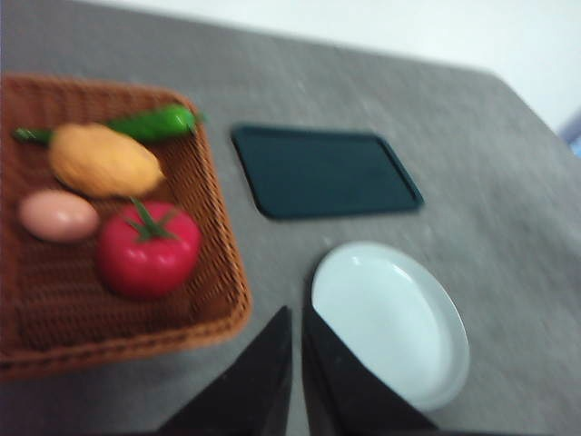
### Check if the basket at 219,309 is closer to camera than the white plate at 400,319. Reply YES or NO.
YES

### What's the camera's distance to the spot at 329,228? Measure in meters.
0.514 m

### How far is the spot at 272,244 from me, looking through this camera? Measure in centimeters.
46.2 cm

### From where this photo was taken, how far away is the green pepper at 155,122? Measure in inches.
16.4 in

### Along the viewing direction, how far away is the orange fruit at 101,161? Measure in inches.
14.2 in

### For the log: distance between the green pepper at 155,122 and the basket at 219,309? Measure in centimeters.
20.4 cm

